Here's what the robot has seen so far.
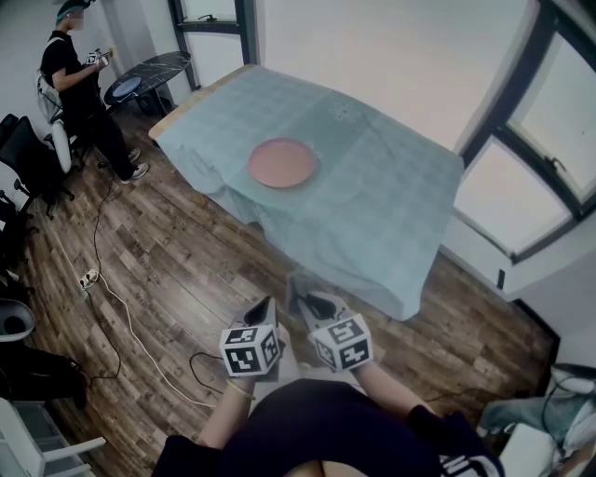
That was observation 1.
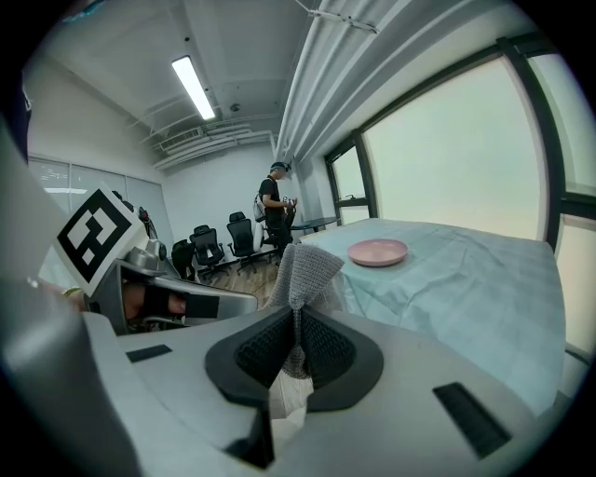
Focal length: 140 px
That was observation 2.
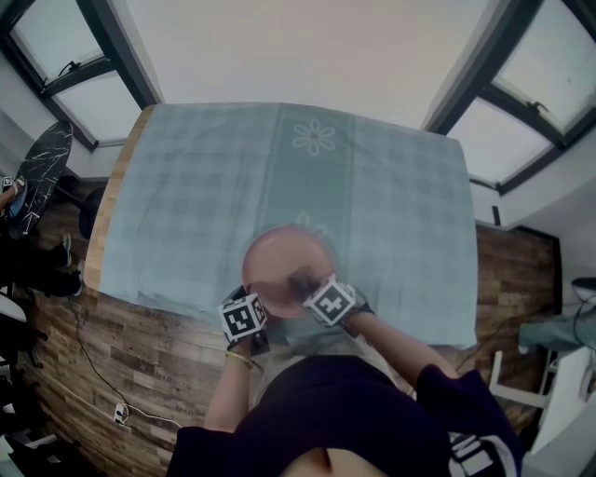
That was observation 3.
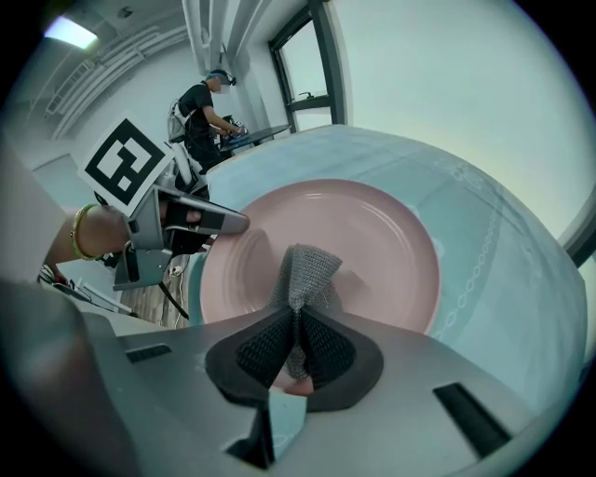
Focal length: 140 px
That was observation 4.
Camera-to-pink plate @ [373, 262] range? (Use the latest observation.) 0.15 m
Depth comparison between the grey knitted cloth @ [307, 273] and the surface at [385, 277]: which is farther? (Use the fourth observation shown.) the surface at [385, 277]
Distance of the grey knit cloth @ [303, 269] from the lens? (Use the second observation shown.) 0.11 m
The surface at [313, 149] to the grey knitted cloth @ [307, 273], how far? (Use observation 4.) 0.46 m
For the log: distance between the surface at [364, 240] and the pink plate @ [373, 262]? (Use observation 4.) 0.03 m
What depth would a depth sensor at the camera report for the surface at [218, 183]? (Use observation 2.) 2.94 m
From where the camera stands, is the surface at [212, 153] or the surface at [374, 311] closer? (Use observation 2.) the surface at [374, 311]
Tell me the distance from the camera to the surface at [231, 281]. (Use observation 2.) 2.39 m
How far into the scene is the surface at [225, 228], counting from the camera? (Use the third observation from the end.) 3.13 m
